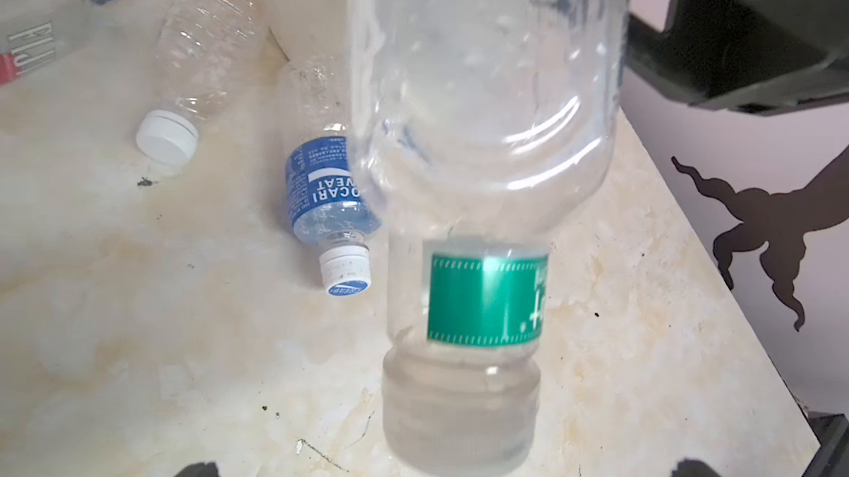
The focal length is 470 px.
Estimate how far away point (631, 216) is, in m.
0.551
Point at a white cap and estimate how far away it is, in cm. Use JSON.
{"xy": [167, 135], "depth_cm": 29.0}
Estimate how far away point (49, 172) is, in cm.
27.6
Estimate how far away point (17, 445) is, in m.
0.219
